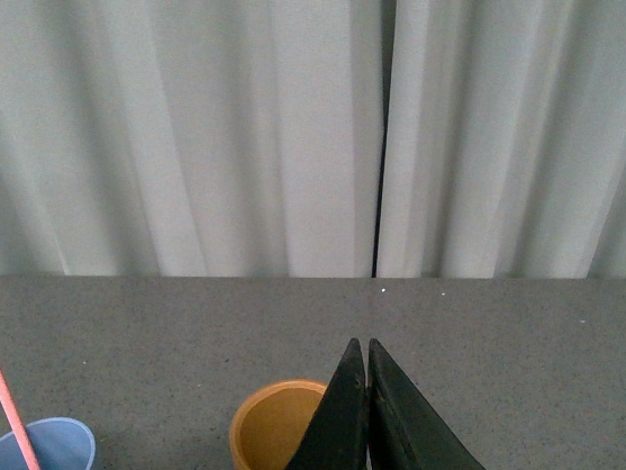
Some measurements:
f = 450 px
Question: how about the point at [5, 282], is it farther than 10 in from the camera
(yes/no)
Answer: Yes

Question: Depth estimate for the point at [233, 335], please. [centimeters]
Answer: From the viewpoint of this photo, the point at [233, 335] is 54.4 cm away.

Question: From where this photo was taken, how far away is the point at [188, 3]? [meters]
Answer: Looking through the camera, the point at [188, 3] is about 0.480 m away.

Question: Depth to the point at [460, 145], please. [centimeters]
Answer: The distance between the lens and the point at [460, 145] is 57.7 cm.

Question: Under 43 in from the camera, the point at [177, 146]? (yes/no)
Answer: Yes

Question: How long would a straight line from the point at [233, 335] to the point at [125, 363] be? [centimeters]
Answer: The straight-line distance between the point at [233, 335] and the point at [125, 363] is 12.6 cm.

